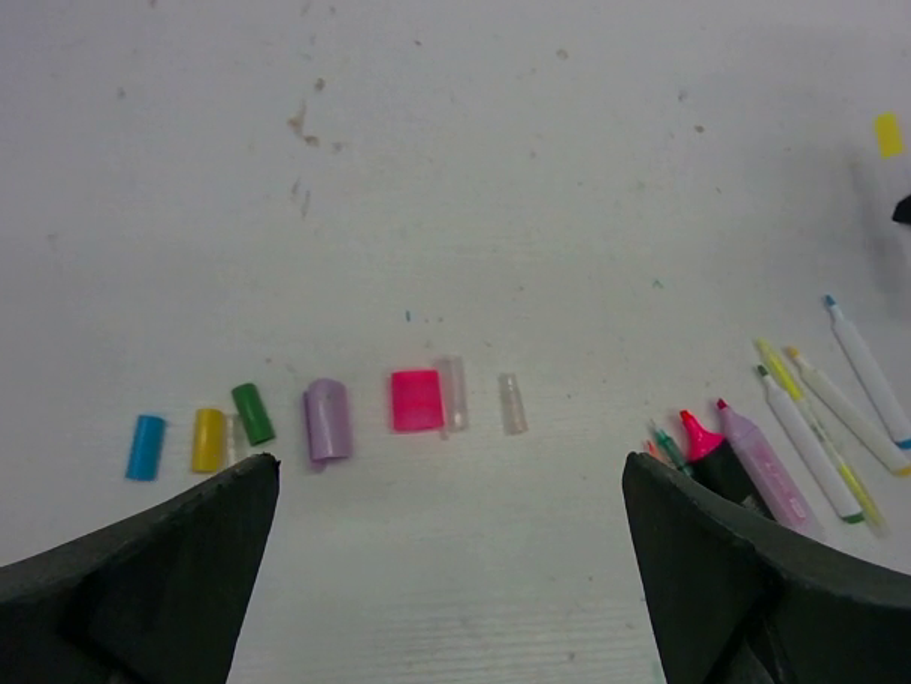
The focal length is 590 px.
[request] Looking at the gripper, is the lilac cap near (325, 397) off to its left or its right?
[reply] Left
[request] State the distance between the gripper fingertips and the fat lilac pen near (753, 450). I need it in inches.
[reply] 10.1 inches
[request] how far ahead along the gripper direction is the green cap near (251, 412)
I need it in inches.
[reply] 3.8 inches
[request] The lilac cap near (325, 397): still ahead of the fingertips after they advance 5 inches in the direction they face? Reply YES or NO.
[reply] NO
